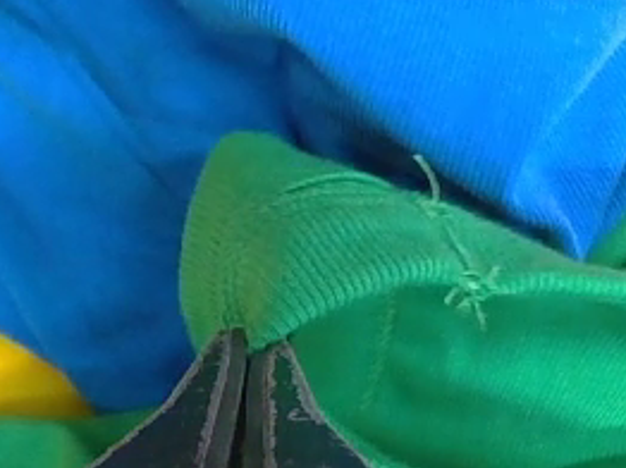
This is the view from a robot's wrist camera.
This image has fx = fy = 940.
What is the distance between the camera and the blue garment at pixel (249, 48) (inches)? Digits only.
8.2
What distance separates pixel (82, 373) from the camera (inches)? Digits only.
9.2
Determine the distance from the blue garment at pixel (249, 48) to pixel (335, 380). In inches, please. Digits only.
3.0
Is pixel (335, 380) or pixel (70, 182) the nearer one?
pixel (335, 380)
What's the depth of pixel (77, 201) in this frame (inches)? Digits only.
8.7
